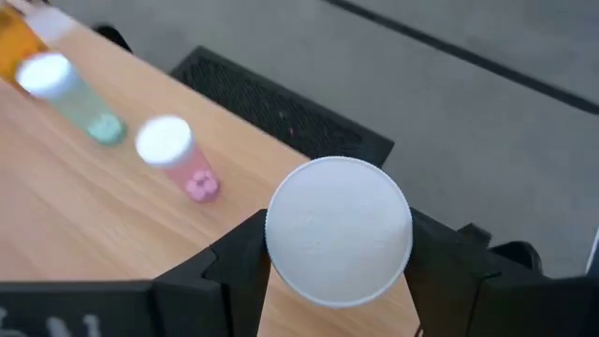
From this photo, how wide is the white cap at 339,229?
about 4.4 centimetres
depth from camera for the white cap at 339,229
about 8.9 centimetres
